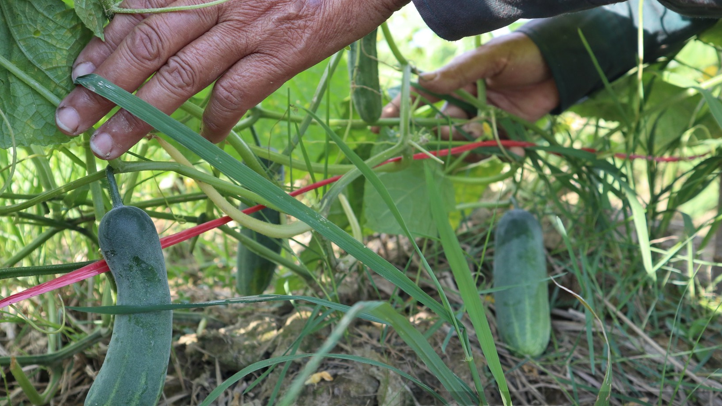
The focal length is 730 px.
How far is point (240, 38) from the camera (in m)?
0.473
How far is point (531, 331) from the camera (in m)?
0.585
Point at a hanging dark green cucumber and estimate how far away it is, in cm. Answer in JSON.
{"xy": [135, 330], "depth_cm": 40.0}
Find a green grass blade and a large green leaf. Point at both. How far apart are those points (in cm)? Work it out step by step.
Green grass blade: pixel (254, 183), depth ≈ 38.8 cm
Large green leaf: pixel (17, 60), depth ≈ 42.8 cm
Difference across the image ≈ 15.9 cm
Depth difference = 42.8 - 38.8 = 4.0 cm
Distance = sqrt(difference across the image^2 + depth difference^2) = sqrt(15.9^2 + 4.0^2) = 16.4 cm
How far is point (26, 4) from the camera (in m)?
0.431
